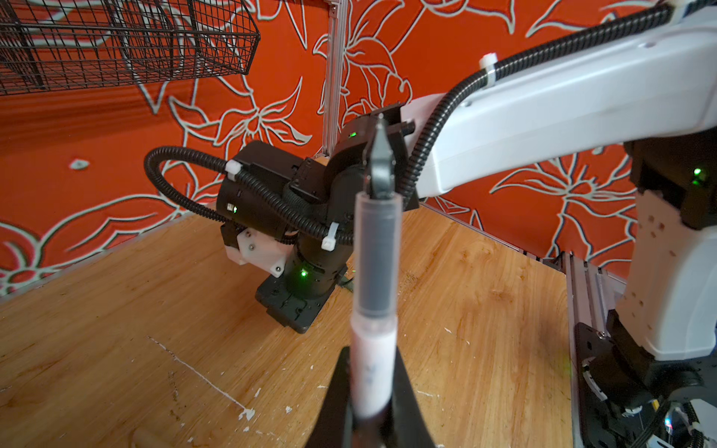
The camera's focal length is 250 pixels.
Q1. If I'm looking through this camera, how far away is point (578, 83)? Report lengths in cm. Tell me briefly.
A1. It's roughly 13.9 cm from the lens.

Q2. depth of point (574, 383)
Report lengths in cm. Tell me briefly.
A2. Point (574, 383) sits about 37.6 cm away.

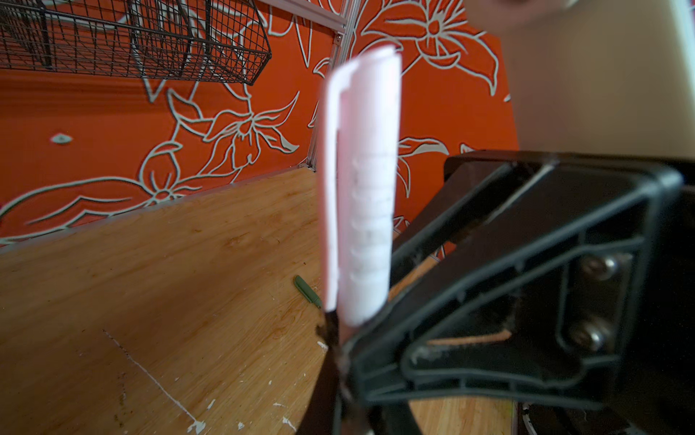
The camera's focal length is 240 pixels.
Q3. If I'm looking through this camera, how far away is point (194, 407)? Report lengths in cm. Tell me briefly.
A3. It's roughly 28.6 cm from the lens.

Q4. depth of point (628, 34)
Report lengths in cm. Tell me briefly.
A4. Point (628, 34) sits about 5.9 cm away.

